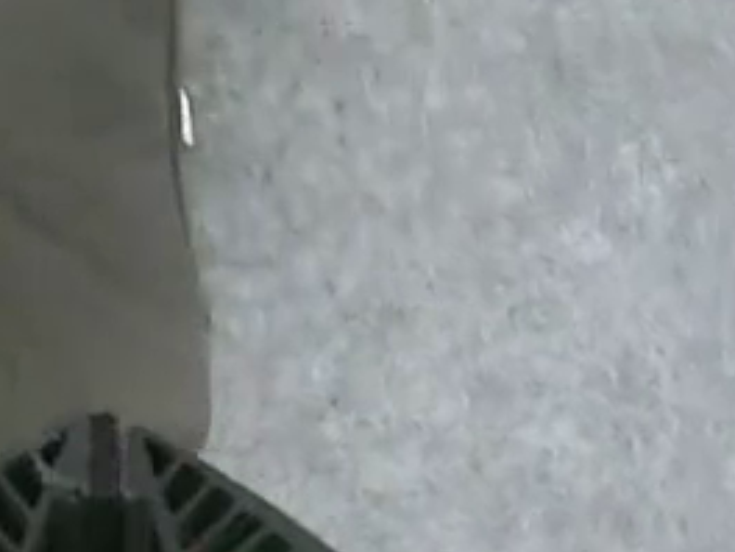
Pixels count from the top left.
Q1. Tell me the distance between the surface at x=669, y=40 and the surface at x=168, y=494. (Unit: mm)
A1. 345 mm.

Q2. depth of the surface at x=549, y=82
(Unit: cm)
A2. 40.8 cm.

